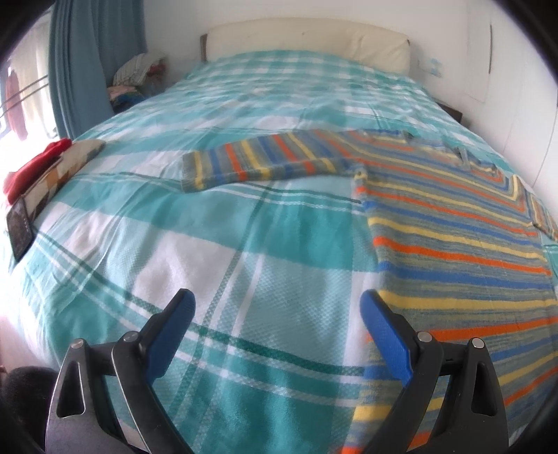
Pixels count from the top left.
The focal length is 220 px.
foreground pick, the point at (321, 125) vs the point at (211, 68): The point at (321, 125).
the point at (362, 99) depth value: 59 centimetres.
nearest pick (the point at (421, 154), the point at (120, 242)): The point at (120, 242).
spatial distance the point at (269, 361) to the point at (159, 111): 81 centimetres.
